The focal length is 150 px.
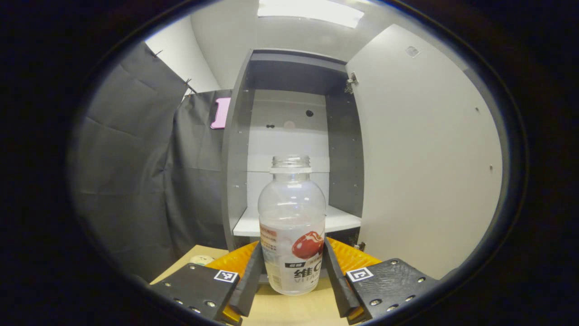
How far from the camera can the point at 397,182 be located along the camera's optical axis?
24.7cm

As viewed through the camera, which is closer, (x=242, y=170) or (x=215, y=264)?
(x=215, y=264)

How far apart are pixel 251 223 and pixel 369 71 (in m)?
0.619

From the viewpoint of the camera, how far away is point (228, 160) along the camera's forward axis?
0.986ft

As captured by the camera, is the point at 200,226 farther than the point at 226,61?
No

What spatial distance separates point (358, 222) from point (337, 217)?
8.3cm

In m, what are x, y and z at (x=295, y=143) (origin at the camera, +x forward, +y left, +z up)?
(0.647, -0.028, 0.108)

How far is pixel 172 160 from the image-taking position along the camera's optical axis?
833mm

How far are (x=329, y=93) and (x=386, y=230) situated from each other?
68.9 centimetres

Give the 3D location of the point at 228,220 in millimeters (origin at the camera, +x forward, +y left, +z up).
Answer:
(282, 136, -142)

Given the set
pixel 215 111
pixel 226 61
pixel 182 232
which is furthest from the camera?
pixel 226 61

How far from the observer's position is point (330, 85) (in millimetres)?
565

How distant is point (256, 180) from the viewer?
0.600 metres

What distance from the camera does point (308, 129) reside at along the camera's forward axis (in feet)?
2.189

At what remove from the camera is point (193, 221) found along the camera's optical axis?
78.5 cm

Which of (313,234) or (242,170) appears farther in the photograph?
(242,170)

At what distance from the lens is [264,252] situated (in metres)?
0.107

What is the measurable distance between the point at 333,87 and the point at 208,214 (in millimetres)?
1139

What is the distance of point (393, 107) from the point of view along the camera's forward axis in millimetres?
246

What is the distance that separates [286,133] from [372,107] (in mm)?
406

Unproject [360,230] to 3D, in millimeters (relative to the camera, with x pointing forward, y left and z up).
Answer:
(344, -209, -218)

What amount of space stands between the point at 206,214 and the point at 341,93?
1117 mm

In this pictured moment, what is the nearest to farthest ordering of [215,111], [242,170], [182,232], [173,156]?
1. [242,170]
2. [182,232]
3. [173,156]
4. [215,111]
